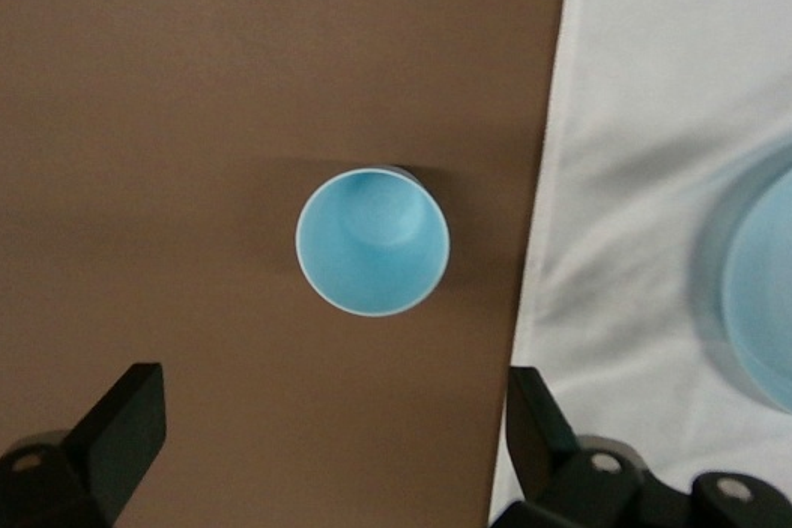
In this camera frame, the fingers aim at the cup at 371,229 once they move up.
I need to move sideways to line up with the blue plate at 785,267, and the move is two hundred sixty-one millimetres to the right.
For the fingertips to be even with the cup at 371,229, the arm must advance two hundred ten millimetres.
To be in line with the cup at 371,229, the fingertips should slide ten millimetres to the right.
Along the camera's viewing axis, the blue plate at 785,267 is three hundred fifty-one millimetres out.
